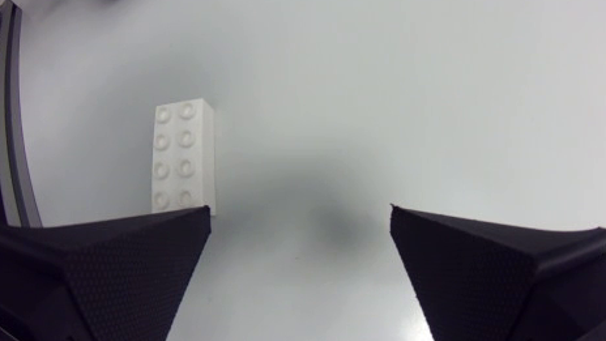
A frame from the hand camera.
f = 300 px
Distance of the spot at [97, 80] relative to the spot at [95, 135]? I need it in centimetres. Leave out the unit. 4.9
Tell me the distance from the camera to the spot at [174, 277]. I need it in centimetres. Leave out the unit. 8.6
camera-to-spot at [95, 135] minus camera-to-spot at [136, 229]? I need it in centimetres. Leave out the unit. 11.3
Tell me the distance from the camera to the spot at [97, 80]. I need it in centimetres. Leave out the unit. 19.0
